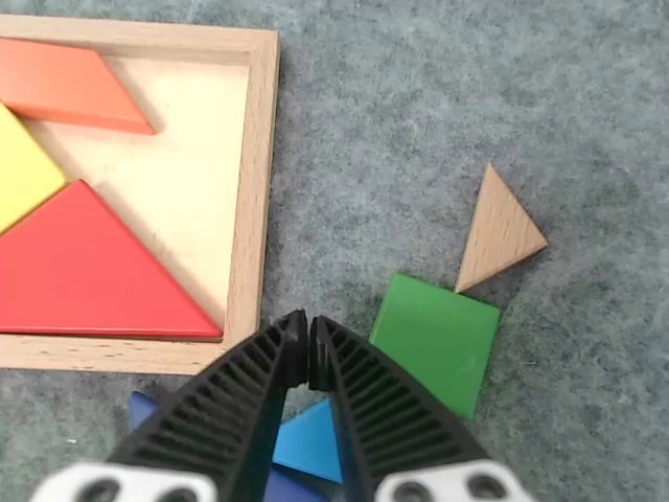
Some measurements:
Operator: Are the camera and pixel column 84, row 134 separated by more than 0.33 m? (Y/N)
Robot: N
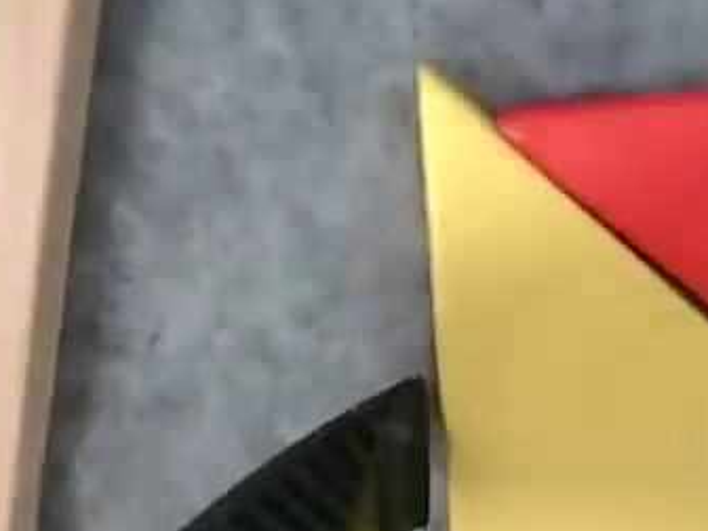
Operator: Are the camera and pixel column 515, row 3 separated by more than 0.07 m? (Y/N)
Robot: Y
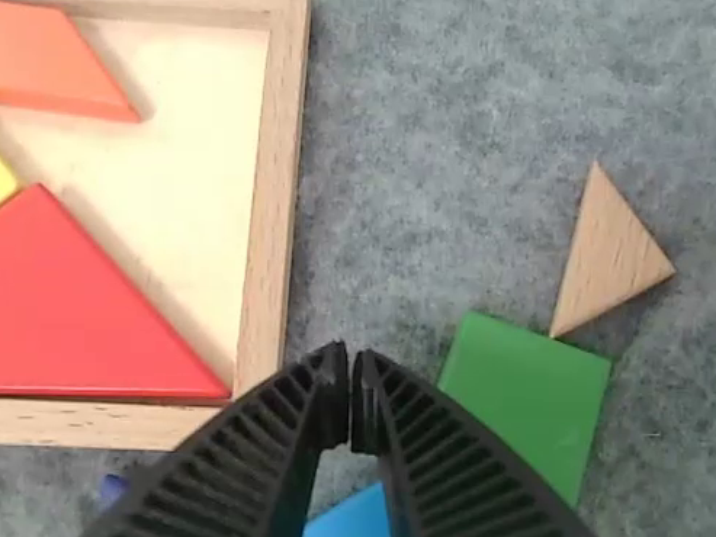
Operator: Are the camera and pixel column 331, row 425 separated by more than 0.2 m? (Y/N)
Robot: N
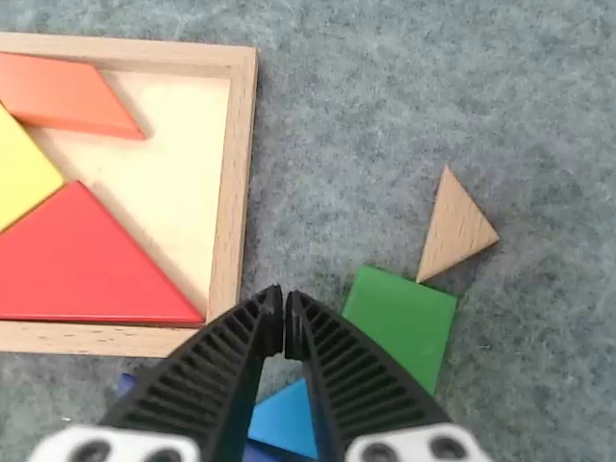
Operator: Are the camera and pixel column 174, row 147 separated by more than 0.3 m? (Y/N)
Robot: N
